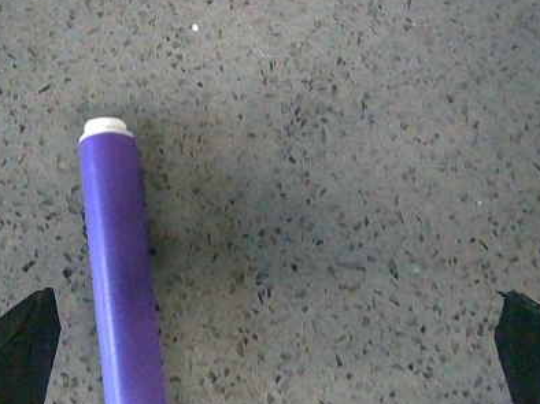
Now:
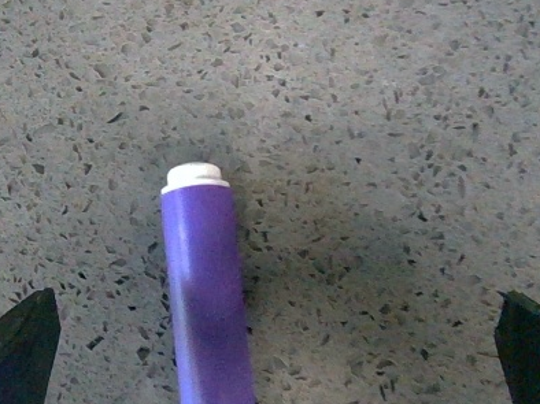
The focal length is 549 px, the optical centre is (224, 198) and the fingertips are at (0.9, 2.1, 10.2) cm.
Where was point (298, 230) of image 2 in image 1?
[192, 173]
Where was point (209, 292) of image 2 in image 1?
[117, 221]
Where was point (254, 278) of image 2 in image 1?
[157, 211]
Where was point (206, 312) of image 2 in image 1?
[114, 235]
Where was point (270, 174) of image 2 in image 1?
[169, 129]
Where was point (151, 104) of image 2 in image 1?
[73, 77]
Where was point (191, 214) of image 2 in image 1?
[101, 155]
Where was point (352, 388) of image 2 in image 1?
[236, 295]
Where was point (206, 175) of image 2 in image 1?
[113, 126]
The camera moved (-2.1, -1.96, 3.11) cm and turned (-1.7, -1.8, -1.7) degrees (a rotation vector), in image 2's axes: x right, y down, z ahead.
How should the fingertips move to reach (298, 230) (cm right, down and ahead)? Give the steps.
In image 1: (192, 173)
Lens distortion: small
Without the rotation = (192, 173) rotated by (1.7, 1.8, 1.7) degrees = (210, 156)
Parallax in x = 210 - 298 = -88 px
Pixels from centre = 210 - 224 = -14 px
Depth = (focal length · move right - pixels from centre · move ahead) / parallax = (549 · (-2.1) - (-14) · 3.11) / (-88) = (-1152.9 - (-43.54)) / (-88) = -1109.36 / (-88) = 12.6 cm
Right of the camera = (x - centre x) · depth / focal length = (298 - 224) · 12.6 / 549 = 1.7 cm
Down from the camera = (y - centre y) · depth / focal length = (230 - 198) · 12.6 / 549 = 0.7 cm
Offset = (right, down, depth) - fingertips = (1.7, 0.7, 12.6) - (0.9, 2.1, 10.2) = (0.8, -1.4, 2.4) cm
Between the fingers? no
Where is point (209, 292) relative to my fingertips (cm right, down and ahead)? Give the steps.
In image 1: (117, 221)
Lens distortion: small
Without the rotation = (117, 221) rotated by (1.7, 1.8, 1.7) degrees = (134, 202)
Parallax in y = 202 - 292 = -90 px
Pixels from centre = 202 - 198 = 4 px
Depth = (focal length · move down - pixels from centre · move ahead) / parallax = (549 · (-1.96) - 4 · 3.11) / (-90) = (-1076.04 - 12.44) / (-90) = -1088.48 / (-90) = 12.1 cm
Right of the camera = (x - centre x) · depth / focal length = (209 - 224) · 12.1 / 549 = -0.3 cm
Down from the camera = (y - centre y) · depth / focal length = (292 - 198) · 12.1 / 549 = 2.1 cm
Offset = (right, down, depth) - fingertips = (-0.3, 2.1, 12.1) - (0.9, 2.1, 10.2) = (-1.2, 0.0, 1.9) cm
Between the fingers? no
